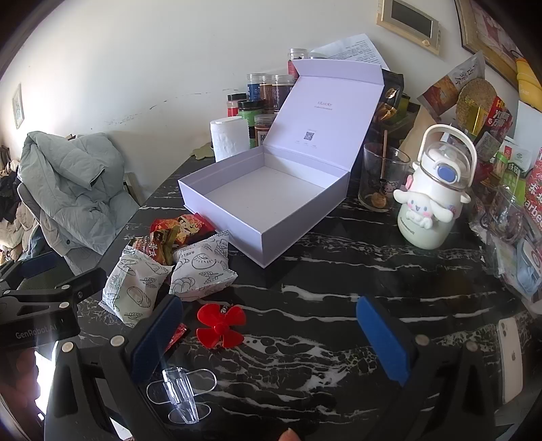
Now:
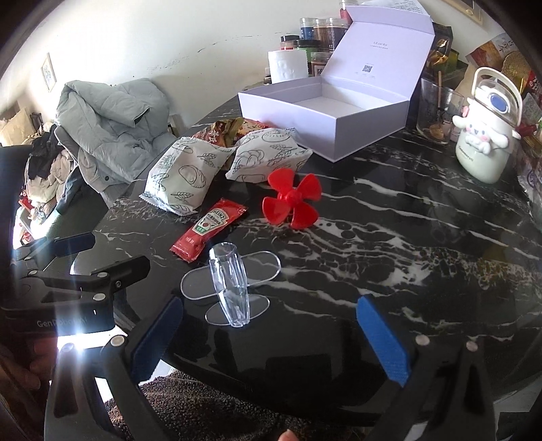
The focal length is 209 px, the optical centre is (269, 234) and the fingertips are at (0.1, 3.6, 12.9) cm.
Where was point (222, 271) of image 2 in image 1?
[174, 389]
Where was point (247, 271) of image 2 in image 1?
[192, 384]
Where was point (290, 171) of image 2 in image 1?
[215, 306]
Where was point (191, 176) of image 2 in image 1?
[138, 297]
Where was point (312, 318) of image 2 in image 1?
[243, 417]
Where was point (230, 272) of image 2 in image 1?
[180, 391]
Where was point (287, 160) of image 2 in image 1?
[215, 284]
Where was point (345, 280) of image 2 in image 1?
[267, 389]
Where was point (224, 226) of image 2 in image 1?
[171, 344]
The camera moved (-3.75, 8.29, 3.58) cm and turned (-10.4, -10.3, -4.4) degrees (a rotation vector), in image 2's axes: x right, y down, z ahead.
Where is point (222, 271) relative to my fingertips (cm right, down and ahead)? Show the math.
Same point in image 1: (174, 389)
Lens distortion: too large to triangulate
Depth by eye ≈ 13.7 cm
Right of the camera = (x - centre x) × depth / focal length = (222 - 269) × 13.7 / 209 = -3.1 cm
Down from the camera = (y - centre y) × depth / focal length = (271 - 234) × 13.7 / 209 = 2.4 cm
Offset = (right, down, depth) - fingertips = (-3.1, 2.4, 13.7) - (0.1, 3.6, 12.9) = (-3.2, -1.2, 0.8) cm
Would the fingertips close on that exact spot? maybe
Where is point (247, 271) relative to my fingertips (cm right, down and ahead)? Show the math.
Same point in image 1: (192, 384)
Lens distortion: too large to triangulate
Depth by eye ≈ 16.1 cm
Right of the camera = (x - centre x) × depth / focal length = (247 - 269) × 16.1 / 209 = -1.7 cm
Down from the camera = (y - centre y) × depth / focal length = (271 - 234) × 16.1 / 209 = 2.9 cm
Offset = (right, down, depth) - fingertips = (-1.7, 2.9, 16.1) - (0.1, 3.6, 12.9) = (-1.8, -0.7, 3.2) cm
Would the fingertips close on that exact spot? no
